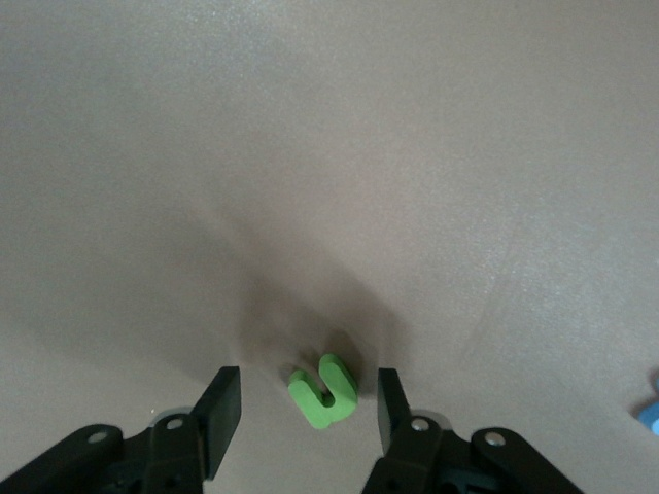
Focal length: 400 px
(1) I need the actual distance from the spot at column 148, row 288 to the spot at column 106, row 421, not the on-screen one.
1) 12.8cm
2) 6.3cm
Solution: 2
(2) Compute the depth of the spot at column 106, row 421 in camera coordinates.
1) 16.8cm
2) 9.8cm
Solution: 1
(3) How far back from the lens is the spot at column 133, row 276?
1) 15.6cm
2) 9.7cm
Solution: 1
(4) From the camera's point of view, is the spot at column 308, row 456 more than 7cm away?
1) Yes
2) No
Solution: 1
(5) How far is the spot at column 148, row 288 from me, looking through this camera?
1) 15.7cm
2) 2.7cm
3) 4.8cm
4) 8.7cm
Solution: 1
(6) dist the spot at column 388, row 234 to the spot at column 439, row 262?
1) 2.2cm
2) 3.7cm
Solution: 1
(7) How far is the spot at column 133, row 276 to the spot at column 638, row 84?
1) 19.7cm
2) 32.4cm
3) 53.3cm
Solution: 1
